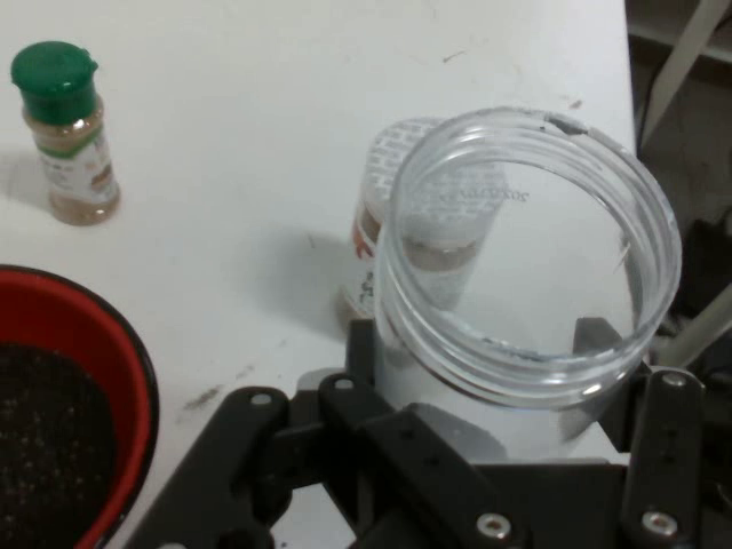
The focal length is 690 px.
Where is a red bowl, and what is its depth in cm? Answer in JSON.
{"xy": [52, 313], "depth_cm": 31.9}
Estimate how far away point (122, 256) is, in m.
0.40
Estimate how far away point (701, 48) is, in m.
1.11
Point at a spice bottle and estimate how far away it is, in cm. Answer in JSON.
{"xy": [52, 73], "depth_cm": 32.8}
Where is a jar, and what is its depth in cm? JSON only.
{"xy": [509, 365], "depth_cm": 14.3}
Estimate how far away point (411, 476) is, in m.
0.10
